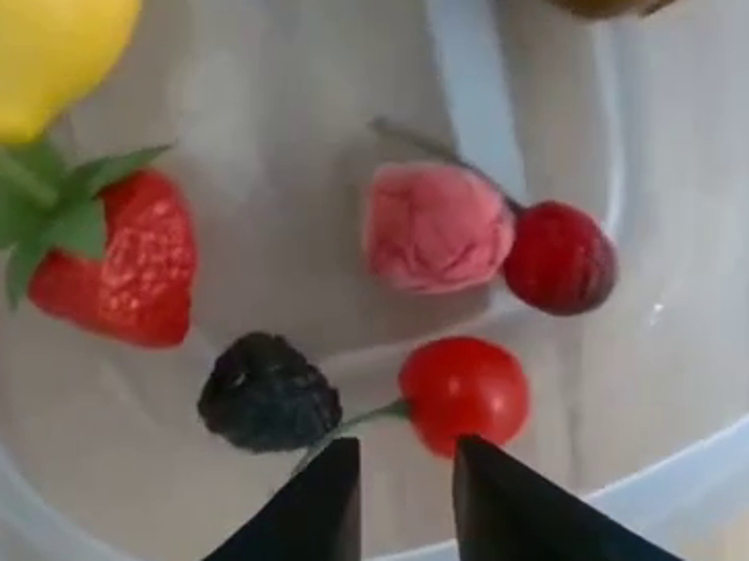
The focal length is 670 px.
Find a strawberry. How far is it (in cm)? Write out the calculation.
Location: (89, 225)
Edge pixels: (51, 313), (59, 152)
Span in the image = sqrt((59 - 51)^2 + (313 - 152)^2) = 161 px
Real span ≈ 3.2 cm
Depth = focal length * real span / span in the image = 670 * 3.2 / 161 = 13.3 cm
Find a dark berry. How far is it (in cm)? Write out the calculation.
Location: (269, 401)
Edge pixels: (220, 356), (308, 444)
Span in the image = sqrt((308 - 220)^2 + (444 - 356)^2) = 124 px
Real span ≈ 2.6 cm
Depth = focal length * real span / span in the image = 670 * 2.6 / 124 = 14.0 cm
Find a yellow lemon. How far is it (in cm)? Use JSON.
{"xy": [7, 42], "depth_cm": 9.9}
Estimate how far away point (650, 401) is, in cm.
15.6
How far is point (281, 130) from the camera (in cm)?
13.7
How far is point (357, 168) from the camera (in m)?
0.140
